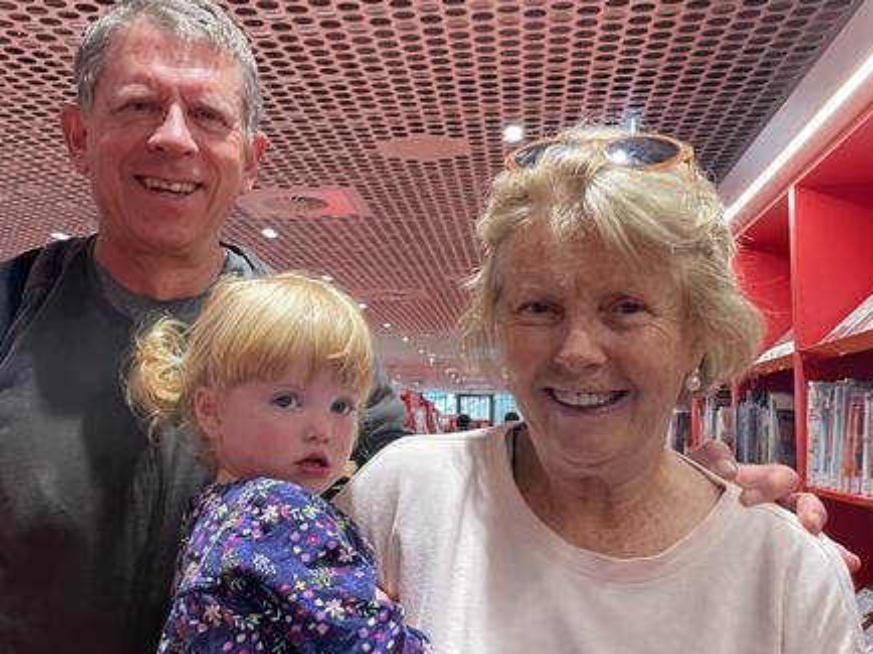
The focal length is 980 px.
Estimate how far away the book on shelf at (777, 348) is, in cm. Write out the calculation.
Edges: (756, 363), (792, 332)
Actual size ≈ 24.2 cm
Apparent size = √((792 - 756)² + (363 - 332)²) = 48 px
Depth = focal length × actual size / apparent size = 980 × 24.2 / 48 = 494.1 cm
